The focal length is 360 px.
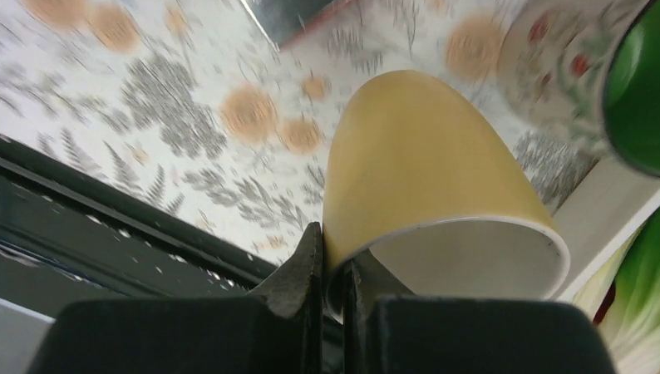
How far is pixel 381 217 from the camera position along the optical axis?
10.4cm

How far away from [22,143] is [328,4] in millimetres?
255

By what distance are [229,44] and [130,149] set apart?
0.373 feet

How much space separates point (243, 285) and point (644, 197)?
30.9cm

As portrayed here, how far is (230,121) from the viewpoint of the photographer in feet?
0.898

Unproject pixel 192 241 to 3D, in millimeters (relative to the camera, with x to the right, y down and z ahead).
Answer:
(-120, 47, 315)

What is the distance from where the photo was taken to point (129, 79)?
0.855 ft

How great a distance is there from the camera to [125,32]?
24.9cm

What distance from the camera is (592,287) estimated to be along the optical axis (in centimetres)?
28.9

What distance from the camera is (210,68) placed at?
0.849 feet

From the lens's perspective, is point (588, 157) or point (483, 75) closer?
point (483, 75)

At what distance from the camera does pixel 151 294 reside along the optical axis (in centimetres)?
33.2

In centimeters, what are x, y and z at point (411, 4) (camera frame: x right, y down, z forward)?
(5.6, -12.5, 24.4)

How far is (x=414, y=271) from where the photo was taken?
0.519 feet

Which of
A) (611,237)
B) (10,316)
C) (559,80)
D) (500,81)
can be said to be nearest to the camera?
(559,80)

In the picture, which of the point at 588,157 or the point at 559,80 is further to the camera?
the point at 588,157

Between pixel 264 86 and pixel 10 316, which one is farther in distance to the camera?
pixel 10 316

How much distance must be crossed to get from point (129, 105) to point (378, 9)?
0.637 ft

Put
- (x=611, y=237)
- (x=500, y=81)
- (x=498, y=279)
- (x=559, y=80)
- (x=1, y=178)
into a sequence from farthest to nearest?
(x=1, y=178)
(x=500, y=81)
(x=611, y=237)
(x=559, y=80)
(x=498, y=279)

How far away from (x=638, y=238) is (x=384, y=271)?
285 mm

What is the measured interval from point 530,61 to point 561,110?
4.2 centimetres

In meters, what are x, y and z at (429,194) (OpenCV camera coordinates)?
(0.028, 0.002, 0.103)

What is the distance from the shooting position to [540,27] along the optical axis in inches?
8.40
